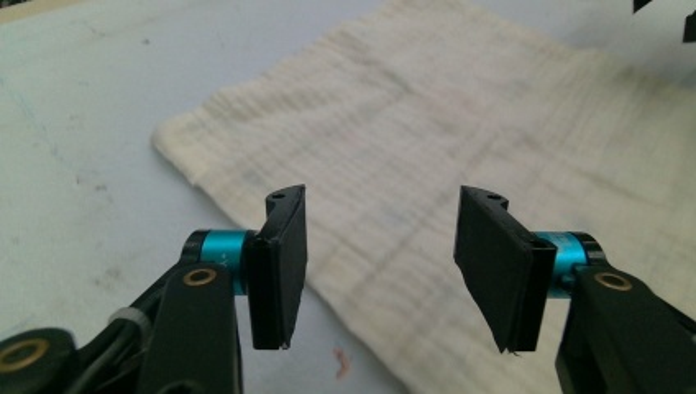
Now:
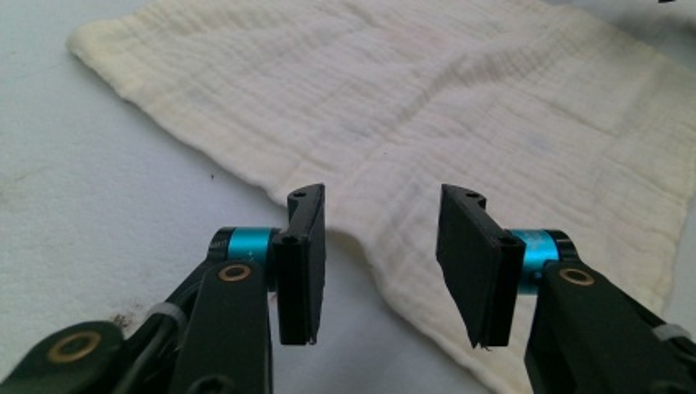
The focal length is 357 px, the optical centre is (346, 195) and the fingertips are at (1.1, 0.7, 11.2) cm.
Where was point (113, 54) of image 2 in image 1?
[186, 145]
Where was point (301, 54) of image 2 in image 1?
[347, 133]
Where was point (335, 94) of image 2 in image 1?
[377, 175]
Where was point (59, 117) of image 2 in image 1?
[145, 207]
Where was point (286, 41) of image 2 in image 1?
[333, 122]
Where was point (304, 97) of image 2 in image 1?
[349, 179]
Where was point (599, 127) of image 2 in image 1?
[650, 200]
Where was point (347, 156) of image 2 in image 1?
[383, 244]
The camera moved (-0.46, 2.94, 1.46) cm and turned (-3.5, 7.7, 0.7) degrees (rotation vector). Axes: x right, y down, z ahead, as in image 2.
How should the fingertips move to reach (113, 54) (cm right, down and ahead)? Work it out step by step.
In image 1: (186, 145)
Lens distortion: small
With the camera's turn undone = (186, 145) rotated by (3.5, -7.7, -0.7) degrees = (121, 120)
Disparity in y = 120 − 54 = 66 px
Pixels from centre = 120 − 195 = -75 px
Depth = (focal length × move down − pixels from centre × move ahead) / disparity = (357 × 2.94 − (-75) × 1.46) / 66 = (1049.58 − (-109.5)) / 66 = 1159.08 / 66 = 17.6 cm
Right of the camera ≈ -11.6 cm
Down from the camera ≈ -7.1 cm
From the fingertips = (right, down, depth) − fingertips = (-11.6, -7.1, 17.6) − (1.1, 0.7, 11.2) = (-12.7, -7.8, 6.4) cm
If I closed now, would that point be between the fingertips? no
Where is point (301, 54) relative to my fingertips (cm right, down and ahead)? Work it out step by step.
In image 1: (347, 133)
Lens distortion: small
With the camera's turn undone = (347, 133) rotated by (3.5, -7.7, -0.7) degrees = (298, 110)
Disparity in y = 110 − 54 = 56 px
Pixels from centre = 110 − 195 = -85 px
Depth = (focal length × move down − pixels from centre × move ahead) / disparity = (357 × 2.94 − (-85) × 1.46) / 56 = (1049.58 − (-124.1)) / 56 = 1173.68 / 56 = 21.0 cm
Right of the camera = (x − centre x) × depth / focal length = (301 − 346) × 21.0 / 357 = -2.6 cm
Down from the camera = (y − centre y) × depth / focal length = (54 − 195) × 21.0 / 357 = -8.3 cm
From the fingertips = (right, down, depth) − fingertips = (-2.6, -8.3, 21.0) − (1.1, 0.7, 11.2) = (-3.7, -9.0, 9.8) cm
If I closed now, would that point be between the fingertips? no
